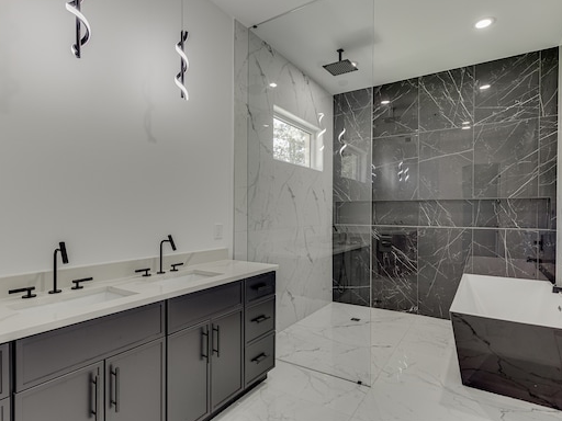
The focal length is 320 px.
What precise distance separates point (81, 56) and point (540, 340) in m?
3.39

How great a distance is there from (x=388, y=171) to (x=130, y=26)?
10.9 ft

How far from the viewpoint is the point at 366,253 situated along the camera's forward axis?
348 cm

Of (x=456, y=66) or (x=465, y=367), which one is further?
(x=456, y=66)

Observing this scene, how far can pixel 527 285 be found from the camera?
3229 millimetres

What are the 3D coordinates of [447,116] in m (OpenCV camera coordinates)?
(2.04, -1.15, 3.91)

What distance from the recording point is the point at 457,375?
8.59ft

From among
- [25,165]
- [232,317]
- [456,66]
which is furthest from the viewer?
[456,66]

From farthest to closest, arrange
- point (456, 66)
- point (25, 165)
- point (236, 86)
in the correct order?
point (456, 66) → point (236, 86) → point (25, 165)

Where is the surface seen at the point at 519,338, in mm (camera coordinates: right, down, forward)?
(1646, 882, 2177)

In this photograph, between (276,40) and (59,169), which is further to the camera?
(276,40)

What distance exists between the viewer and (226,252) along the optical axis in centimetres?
286

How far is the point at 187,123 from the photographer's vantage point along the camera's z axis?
2.53 metres

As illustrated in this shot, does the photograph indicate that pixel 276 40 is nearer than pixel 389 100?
Yes

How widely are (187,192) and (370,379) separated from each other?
82.4 inches

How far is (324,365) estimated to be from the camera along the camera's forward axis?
9.12 ft

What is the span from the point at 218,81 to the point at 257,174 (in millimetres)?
891

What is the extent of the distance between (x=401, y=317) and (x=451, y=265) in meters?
0.90

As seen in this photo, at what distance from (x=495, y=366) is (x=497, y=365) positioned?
19 millimetres

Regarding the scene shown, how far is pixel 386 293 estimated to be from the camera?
4.28 metres

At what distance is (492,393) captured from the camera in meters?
2.37

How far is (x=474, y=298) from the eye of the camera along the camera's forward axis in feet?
10.4

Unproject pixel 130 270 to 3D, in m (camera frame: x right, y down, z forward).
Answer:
(-0.98, 0.39, 2.11)
